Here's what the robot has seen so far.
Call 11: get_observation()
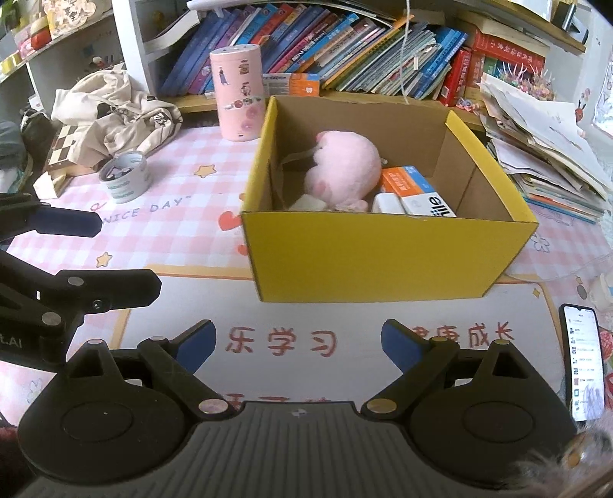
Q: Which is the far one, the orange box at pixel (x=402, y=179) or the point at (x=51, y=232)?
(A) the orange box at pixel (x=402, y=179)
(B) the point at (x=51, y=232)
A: (A) the orange box at pixel (x=402, y=179)
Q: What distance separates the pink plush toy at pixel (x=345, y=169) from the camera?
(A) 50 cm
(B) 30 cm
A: (B) 30 cm
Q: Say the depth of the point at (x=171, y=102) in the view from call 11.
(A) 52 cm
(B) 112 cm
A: (A) 52 cm
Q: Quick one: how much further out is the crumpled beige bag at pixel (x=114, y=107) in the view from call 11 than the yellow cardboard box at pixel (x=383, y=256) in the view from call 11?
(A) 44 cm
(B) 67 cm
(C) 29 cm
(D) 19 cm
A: (D) 19 cm
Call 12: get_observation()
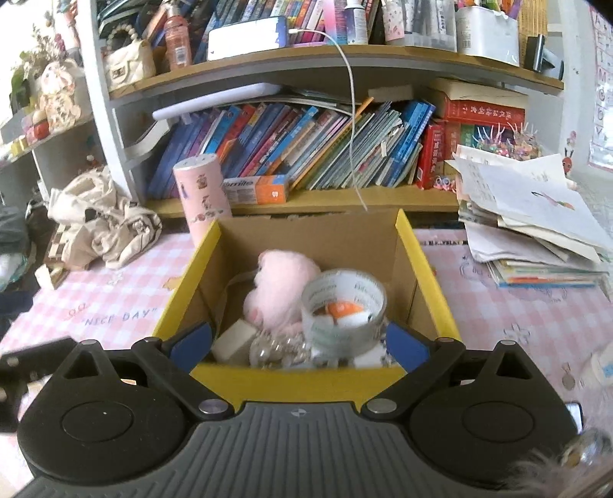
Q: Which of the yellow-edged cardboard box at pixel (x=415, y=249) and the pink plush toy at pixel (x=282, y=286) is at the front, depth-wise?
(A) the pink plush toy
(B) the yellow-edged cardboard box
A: (B) the yellow-edged cardboard box
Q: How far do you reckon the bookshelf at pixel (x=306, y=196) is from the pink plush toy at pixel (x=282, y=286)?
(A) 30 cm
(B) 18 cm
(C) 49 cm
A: (A) 30 cm
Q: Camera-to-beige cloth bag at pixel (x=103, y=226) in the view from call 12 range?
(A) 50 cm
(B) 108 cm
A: (A) 50 cm
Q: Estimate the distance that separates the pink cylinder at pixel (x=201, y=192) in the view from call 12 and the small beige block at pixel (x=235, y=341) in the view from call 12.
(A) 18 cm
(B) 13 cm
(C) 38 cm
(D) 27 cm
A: (D) 27 cm
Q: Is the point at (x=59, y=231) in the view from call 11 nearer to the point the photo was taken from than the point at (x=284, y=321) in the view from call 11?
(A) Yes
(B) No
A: (A) Yes
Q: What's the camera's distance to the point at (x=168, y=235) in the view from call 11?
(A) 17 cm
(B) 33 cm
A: (B) 33 cm
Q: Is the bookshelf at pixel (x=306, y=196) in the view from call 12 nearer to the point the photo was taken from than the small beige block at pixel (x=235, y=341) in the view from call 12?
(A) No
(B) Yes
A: (A) No
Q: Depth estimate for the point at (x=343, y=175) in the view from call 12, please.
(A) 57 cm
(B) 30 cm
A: (A) 57 cm
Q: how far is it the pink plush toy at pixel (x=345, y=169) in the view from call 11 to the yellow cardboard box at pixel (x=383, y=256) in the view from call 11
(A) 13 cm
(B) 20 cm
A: (A) 13 cm
